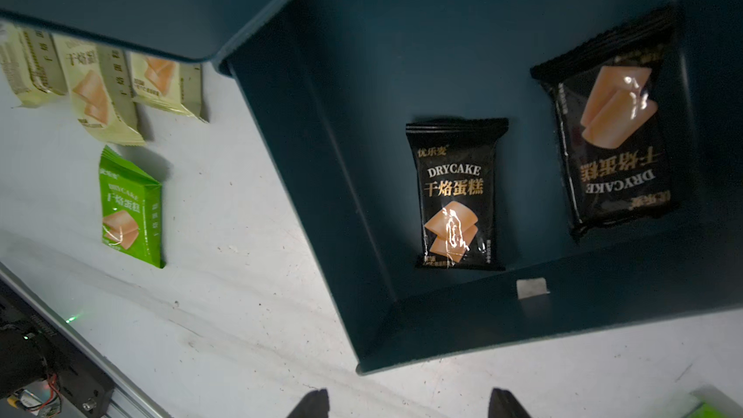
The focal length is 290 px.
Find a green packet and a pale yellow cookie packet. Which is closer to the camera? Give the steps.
Green packet: pixel (132, 210), depth ≈ 23.4 cm
Pale yellow cookie packet: pixel (164, 81), depth ≈ 19.0 cm
Compare the depths: 19.0 < 23.4
Closer to the camera: pale yellow cookie packet
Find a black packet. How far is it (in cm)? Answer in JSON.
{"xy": [453, 145], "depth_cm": 16.6}
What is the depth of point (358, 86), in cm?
17.6
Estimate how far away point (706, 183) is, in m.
0.145
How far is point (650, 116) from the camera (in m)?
0.137
